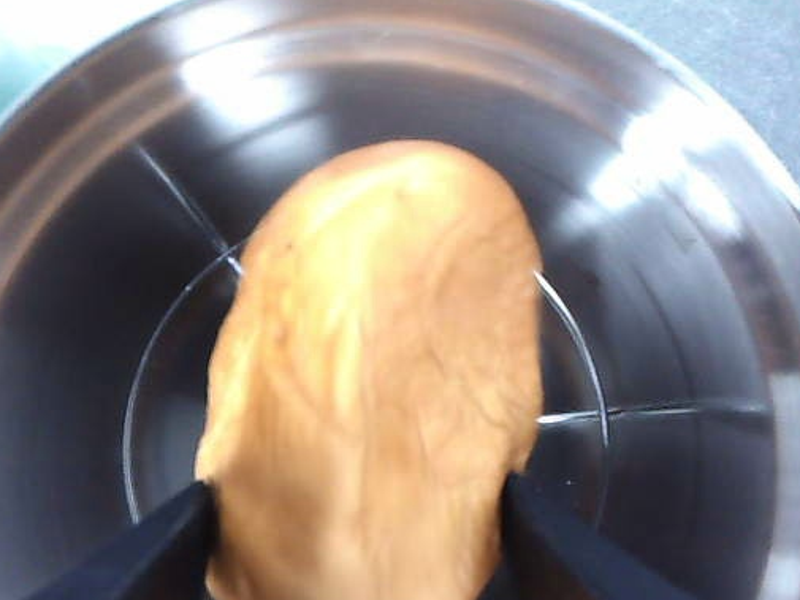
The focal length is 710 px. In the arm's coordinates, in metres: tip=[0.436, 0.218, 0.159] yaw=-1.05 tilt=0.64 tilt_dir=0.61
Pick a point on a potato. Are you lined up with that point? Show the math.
Potato: at (374, 406)
Spot straight below the gripper: (360, 503)
Error right in the picture ≈ 0.004 m
Error up in the picture ≈ 0.013 m
Picture right, in the arm's axes = (cos(yaw), sin(yaw)) = (cos(-1.05), sin(-1.05)) = (0.498, -0.867)
Picture up, in the arm's axes = (-sin(yaw), cos(yaw)) = (0.867, 0.498)
Move = error right · picture right + error up · picture up = 0.004 · (0.498, -0.867) + 0.013 · (0.867, 0.498) = (0.013, 0.003) m
Target = tip + move = (0.436, 0.218) + (0.013, 0.003) = (0.449, 0.221) m
Distance to move = √(0.013² + 0.003²) = 0.013 m
Lined up (within 0.02 m)? 0.013 < 0.02, so yes
